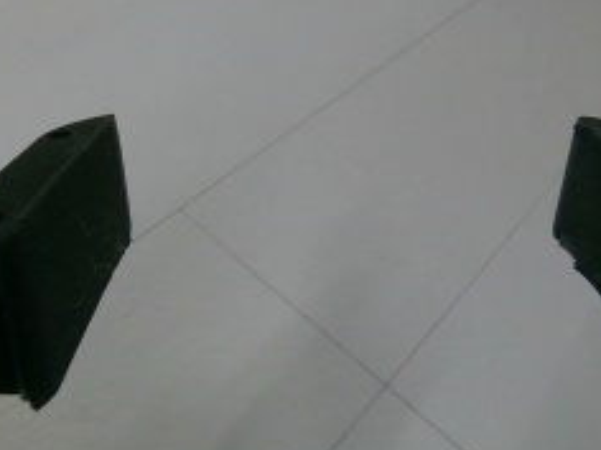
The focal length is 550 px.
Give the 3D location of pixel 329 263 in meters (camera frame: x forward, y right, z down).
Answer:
(0.186, 0.010, 0.013)

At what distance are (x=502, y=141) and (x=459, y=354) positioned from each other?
10.2 centimetres

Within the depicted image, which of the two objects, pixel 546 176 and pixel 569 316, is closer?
pixel 569 316

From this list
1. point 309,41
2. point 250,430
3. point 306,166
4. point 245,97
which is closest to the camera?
point 250,430

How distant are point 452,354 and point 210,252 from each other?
0.273 feet

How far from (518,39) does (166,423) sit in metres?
0.24

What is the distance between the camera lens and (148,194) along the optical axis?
0.651 ft

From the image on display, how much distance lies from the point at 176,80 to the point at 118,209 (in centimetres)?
15.5

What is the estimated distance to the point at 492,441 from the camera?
0.503 feet

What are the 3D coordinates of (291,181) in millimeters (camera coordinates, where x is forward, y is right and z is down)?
(207, -3, -16)

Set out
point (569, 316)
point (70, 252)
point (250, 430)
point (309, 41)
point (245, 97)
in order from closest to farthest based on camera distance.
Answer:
point (70, 252)
point (250, 430)
point (569, 316)
point (245, 97)
point (309, 41)

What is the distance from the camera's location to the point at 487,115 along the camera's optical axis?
0.24 metres

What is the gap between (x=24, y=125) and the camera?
0.708ft

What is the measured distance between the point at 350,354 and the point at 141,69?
15.6 cm

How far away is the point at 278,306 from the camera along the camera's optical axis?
0.17 m

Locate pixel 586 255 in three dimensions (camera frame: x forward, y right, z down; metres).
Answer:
(0.092, 0.048, 0.005)

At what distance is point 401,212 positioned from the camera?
0.659 ft

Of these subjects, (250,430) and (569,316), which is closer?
(250,430)

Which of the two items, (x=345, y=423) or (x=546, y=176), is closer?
(x=345, y=423)

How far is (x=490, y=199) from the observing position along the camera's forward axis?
0.21 m

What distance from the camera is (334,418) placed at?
154 mm

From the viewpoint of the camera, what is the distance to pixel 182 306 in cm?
17.3
